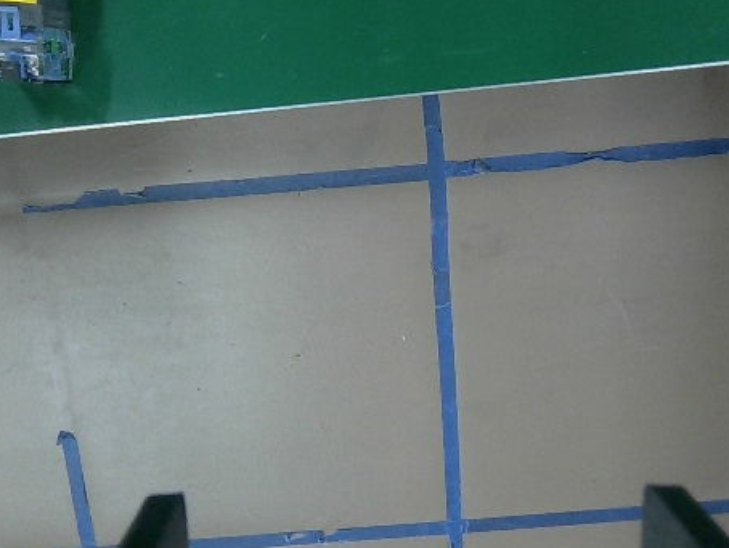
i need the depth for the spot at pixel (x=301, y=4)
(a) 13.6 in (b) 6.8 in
a
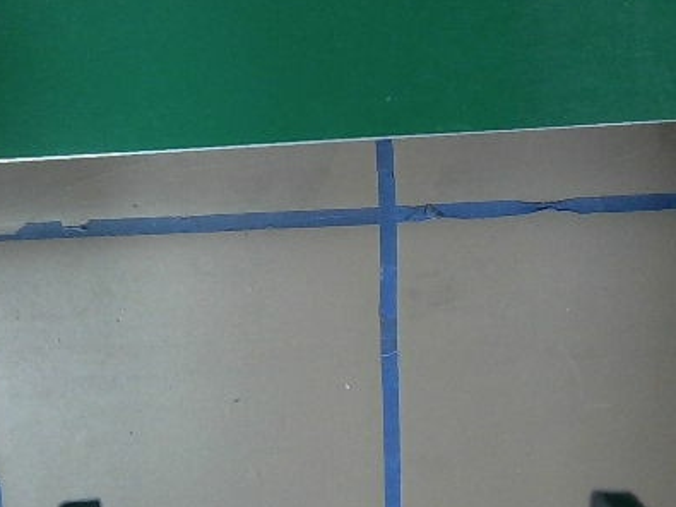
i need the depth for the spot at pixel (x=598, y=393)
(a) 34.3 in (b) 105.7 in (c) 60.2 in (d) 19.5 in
d
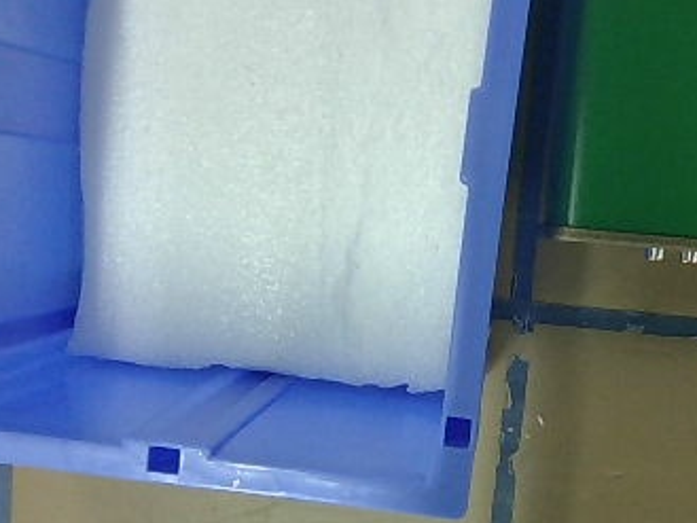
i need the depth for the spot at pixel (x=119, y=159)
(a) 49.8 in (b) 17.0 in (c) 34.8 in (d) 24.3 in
b
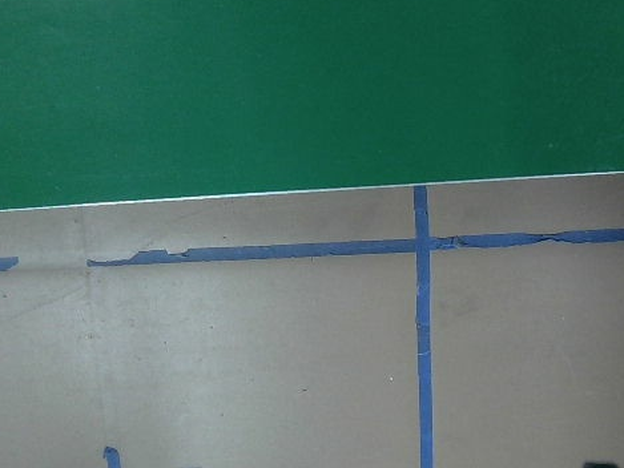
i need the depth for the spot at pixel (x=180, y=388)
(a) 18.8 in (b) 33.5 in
a
